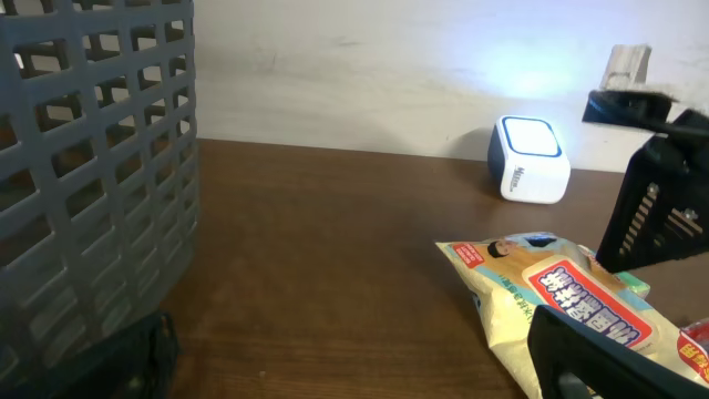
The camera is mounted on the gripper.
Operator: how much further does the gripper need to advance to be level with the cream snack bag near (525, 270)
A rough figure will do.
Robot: Something like 0.18 m.
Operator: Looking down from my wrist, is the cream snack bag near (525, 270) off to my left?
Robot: no
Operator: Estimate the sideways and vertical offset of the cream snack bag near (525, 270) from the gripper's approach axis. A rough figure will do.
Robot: It's 0.15 m right and 0.12 m down.
